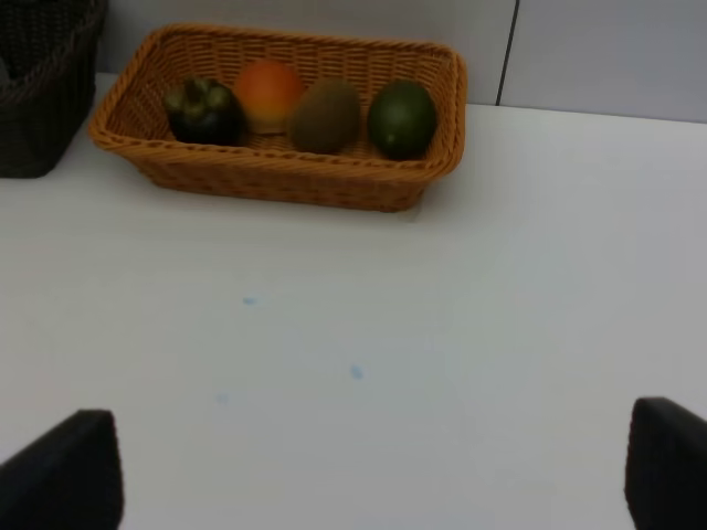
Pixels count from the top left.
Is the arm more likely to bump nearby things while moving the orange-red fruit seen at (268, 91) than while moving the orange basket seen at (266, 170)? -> No.
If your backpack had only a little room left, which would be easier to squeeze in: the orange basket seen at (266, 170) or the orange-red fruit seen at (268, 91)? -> The orange-red fruit.
